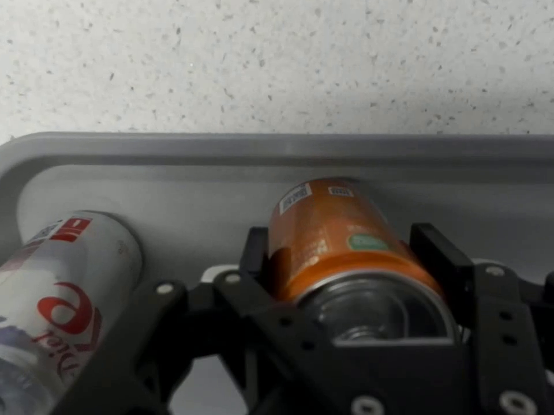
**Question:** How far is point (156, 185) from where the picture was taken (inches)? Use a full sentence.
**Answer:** From the viewpoint of this photo, point (156, 185) is 8.7 inches away.

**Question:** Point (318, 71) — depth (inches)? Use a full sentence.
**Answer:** From the look of it, point (318, 71) is 8.0 inches from the camera.

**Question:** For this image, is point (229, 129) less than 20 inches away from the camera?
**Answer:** Yes

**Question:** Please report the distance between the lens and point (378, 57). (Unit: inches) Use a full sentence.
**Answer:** The camera's distance to point (378, 57) comes out to 7.9 inches.

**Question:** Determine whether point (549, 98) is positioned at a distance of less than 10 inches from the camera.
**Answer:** Yes

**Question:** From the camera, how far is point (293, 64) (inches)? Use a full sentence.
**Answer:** From where the picture was taken, point (293, 64) is about 7.9 inches away.

